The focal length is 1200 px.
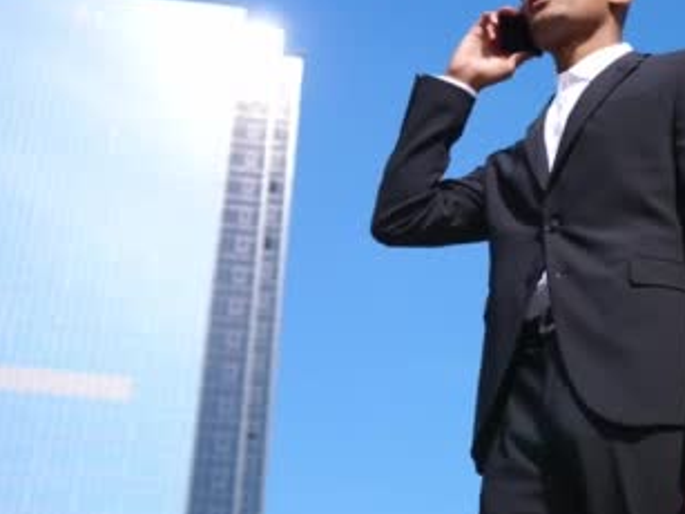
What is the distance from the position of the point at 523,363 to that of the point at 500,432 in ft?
0.46

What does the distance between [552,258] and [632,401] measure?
36 centimetres

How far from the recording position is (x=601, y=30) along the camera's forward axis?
8.88 feet

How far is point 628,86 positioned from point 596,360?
0.65 meters

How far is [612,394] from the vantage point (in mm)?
2082

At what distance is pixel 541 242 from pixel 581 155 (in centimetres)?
20

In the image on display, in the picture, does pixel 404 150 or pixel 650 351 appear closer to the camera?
pixel 650 351

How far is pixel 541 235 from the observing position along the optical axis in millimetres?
2409

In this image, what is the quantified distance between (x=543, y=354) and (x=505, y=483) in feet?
0.83

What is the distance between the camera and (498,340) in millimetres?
2333

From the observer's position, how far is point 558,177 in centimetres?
243

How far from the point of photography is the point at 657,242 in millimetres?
2254

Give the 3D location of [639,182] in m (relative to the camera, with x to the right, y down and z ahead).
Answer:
(0.58, -0.15, 2.32)

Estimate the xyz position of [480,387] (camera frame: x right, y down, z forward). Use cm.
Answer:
(27, 26, 236)

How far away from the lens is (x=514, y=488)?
86.8 inches

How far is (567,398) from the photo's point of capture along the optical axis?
6.99ft

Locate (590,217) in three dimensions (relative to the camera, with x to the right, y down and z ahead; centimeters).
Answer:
(49, -8, 233)

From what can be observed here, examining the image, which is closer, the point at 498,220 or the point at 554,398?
the point at 554,398

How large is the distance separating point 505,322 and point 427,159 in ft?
1.81

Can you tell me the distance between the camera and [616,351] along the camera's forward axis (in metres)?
2.12
